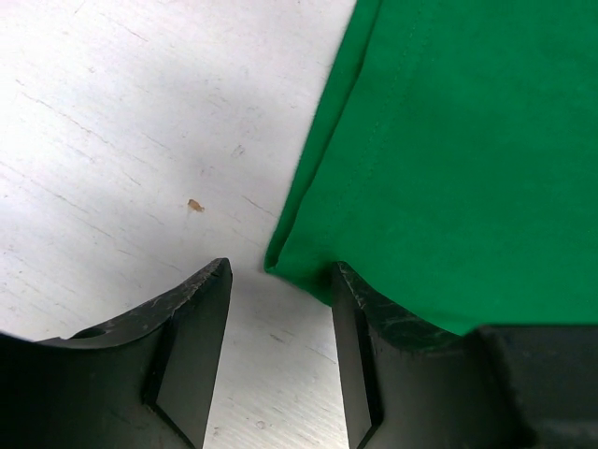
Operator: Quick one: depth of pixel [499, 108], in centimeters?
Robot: Around 14.0 cm.
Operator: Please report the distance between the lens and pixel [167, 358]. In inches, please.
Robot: Somewhere near 3.1 in.
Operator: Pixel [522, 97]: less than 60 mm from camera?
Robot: no
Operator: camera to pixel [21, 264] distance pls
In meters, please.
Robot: Maybe 0.161 m.
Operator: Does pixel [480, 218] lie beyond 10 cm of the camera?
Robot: yes
